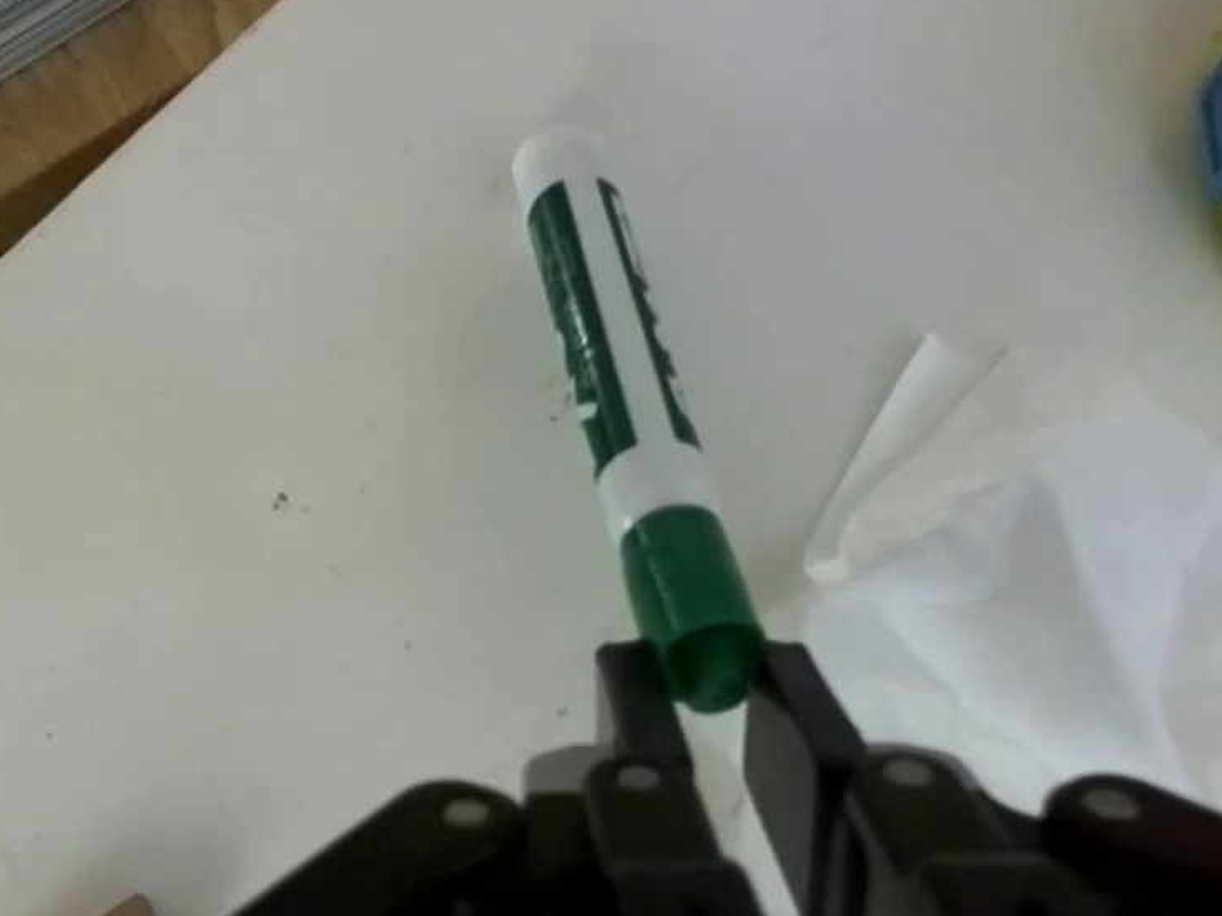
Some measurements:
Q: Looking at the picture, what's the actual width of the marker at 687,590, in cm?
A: 1.6 cm.
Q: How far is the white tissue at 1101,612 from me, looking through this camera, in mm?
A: 203 mm.
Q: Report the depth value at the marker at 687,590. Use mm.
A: 170 mm.
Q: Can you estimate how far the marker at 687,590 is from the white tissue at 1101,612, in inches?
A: 3.2 in.
